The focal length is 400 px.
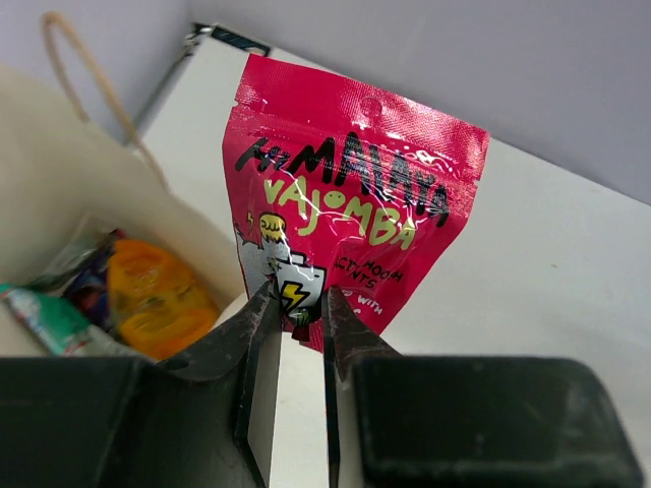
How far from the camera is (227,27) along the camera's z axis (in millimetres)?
710

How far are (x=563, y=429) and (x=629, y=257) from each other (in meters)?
0.89

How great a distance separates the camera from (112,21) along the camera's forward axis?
48.9 cm

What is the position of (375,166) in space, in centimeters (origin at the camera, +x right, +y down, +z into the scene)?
(2.0, -2.8, 13.6)

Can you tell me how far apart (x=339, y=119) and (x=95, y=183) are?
335mm

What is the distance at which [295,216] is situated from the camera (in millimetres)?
136

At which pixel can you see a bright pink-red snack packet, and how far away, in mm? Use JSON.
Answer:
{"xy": [351, 214], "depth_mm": 137}

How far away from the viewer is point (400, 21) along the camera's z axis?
0.62 m

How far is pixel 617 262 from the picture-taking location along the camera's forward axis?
2.351 ft

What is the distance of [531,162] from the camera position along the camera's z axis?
75.8 centimetres

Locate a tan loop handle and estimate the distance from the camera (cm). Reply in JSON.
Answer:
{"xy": [97, 81], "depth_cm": 50.0}

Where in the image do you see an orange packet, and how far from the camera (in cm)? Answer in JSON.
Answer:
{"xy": [155, 295], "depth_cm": 41.3}

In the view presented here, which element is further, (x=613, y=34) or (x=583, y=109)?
(x=583, y=109)

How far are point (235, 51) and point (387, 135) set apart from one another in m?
0.66

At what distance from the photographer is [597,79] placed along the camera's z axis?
1.988 ft

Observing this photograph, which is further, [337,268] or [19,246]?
[19,246]

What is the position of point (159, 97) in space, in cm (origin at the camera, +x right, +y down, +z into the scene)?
(-26.3, -25.0, 65.6)

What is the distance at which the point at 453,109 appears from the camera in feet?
2.42

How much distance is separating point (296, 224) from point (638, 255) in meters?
0.85

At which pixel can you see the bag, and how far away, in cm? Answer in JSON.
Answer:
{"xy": [61, 193], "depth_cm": 39.6}

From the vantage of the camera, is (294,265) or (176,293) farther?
(176,293)
